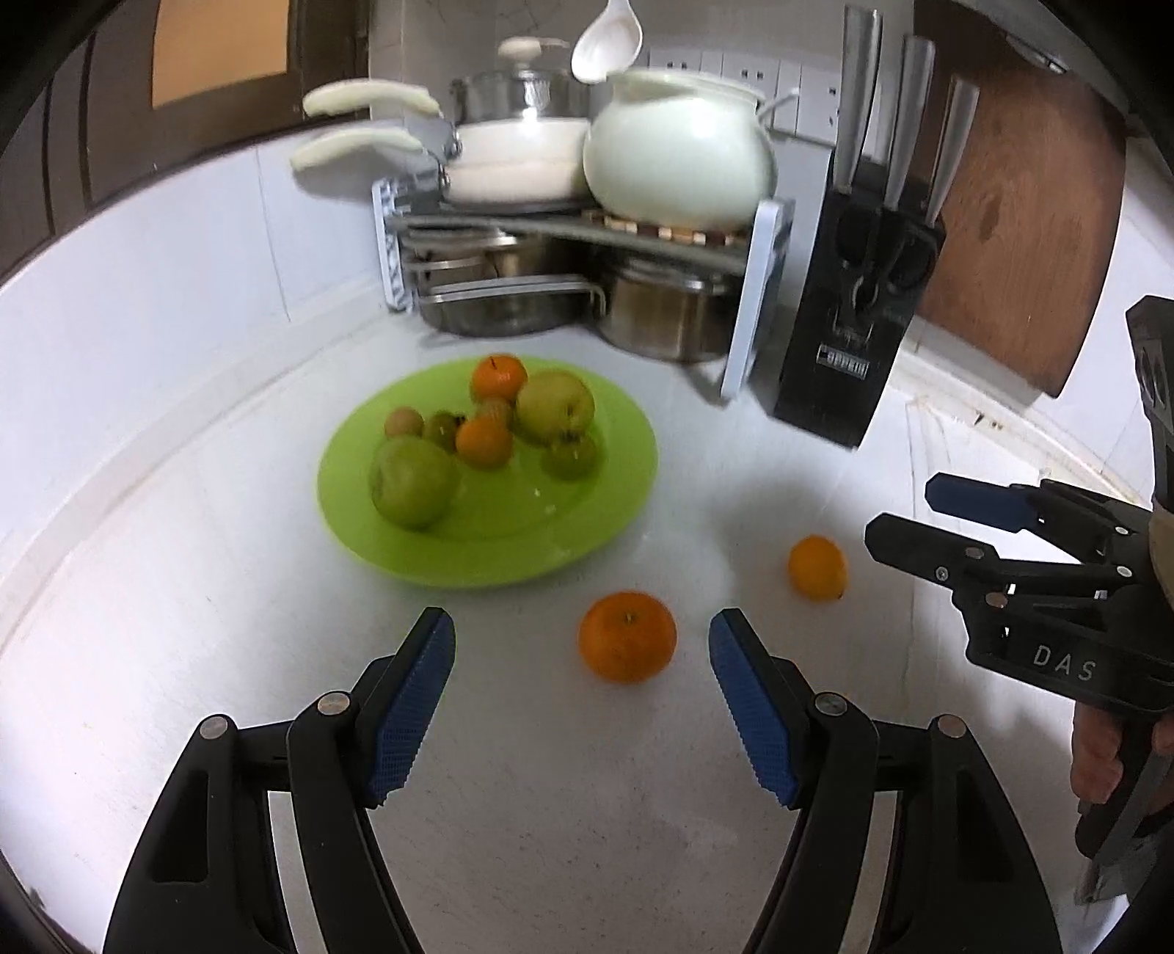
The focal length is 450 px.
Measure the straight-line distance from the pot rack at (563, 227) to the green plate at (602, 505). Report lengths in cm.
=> ~22.6 cm
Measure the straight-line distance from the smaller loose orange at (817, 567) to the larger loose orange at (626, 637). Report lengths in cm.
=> ~11.4 cm
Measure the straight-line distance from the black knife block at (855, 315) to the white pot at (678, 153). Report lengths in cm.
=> ~16.9 cm
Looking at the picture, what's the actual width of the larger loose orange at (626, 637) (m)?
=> About 0.042 m across.
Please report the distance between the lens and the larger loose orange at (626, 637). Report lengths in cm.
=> Approximately 17.6 cm.
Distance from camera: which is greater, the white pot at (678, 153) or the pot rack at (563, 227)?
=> The pot rack is further away.
